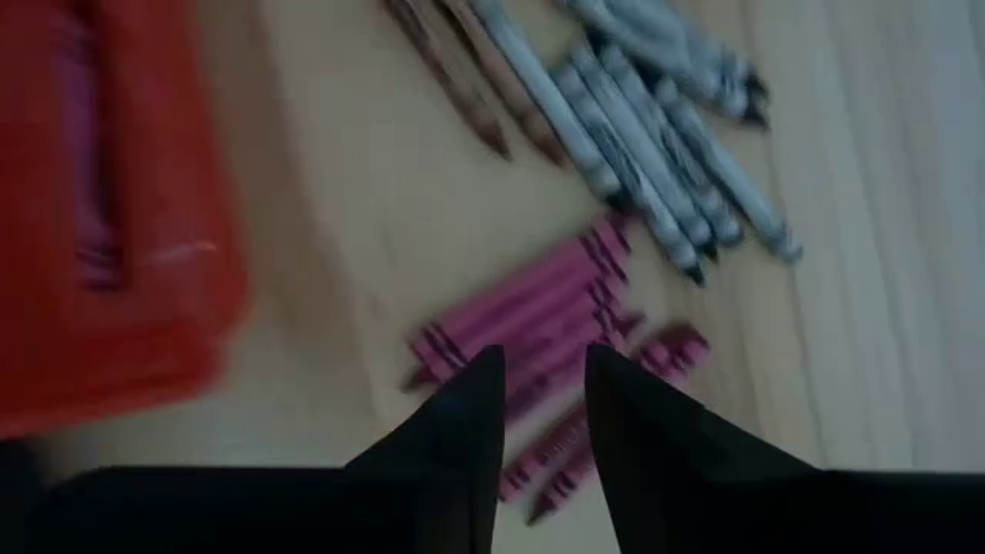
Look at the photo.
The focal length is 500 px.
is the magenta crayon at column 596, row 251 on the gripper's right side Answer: Yep.
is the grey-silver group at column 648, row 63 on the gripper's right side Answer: Yep.
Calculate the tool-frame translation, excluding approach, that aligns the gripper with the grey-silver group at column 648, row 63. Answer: You'd move 40mm right and 65mm up.
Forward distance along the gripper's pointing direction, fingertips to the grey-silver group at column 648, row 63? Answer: 90mm from the fingertips.
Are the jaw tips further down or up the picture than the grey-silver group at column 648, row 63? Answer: In the picture, the jaw tips appear further down.
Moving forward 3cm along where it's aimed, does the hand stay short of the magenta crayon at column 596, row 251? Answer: Yep.
